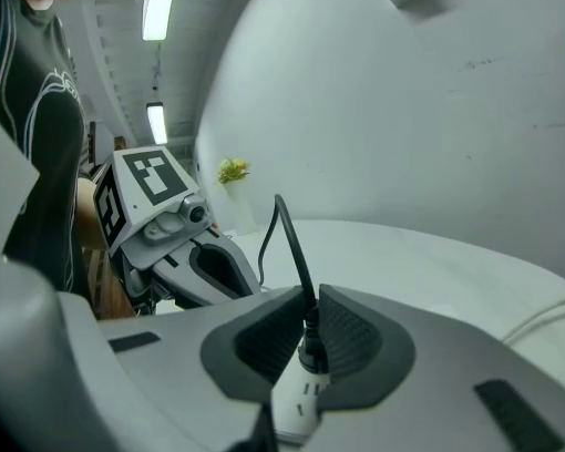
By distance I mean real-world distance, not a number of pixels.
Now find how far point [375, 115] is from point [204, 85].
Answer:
Approximately 245cm.
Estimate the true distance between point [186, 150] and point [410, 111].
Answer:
Approximately 484cm.
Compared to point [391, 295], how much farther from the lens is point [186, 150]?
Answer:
Approximately 368cm.
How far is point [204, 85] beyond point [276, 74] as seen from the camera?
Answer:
Approximately 112cm.
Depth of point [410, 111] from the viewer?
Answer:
Approximately 26cm.
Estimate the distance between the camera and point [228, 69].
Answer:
Approximately 100cm.
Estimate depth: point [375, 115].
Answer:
Approximately 34cm.
